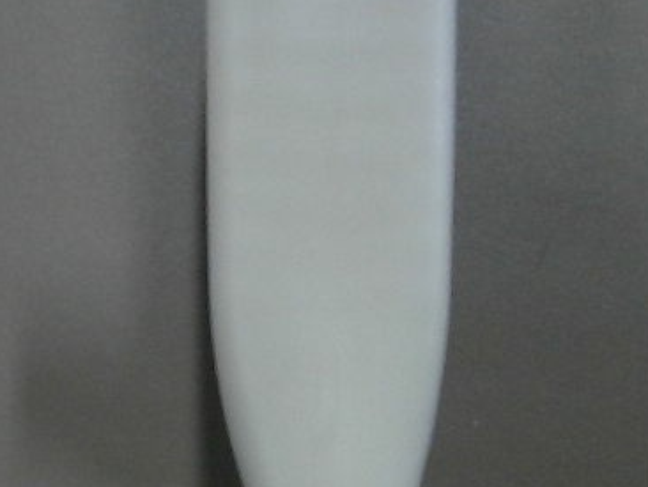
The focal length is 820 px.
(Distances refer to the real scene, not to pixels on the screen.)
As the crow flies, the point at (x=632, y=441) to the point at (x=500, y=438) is 0.032 meters.
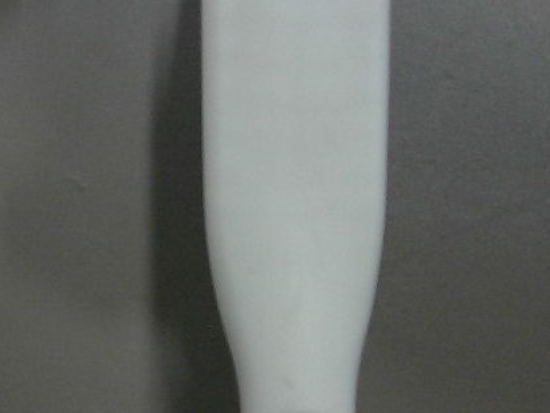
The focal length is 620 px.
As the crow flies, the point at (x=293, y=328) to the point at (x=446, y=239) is 0.107 meters.
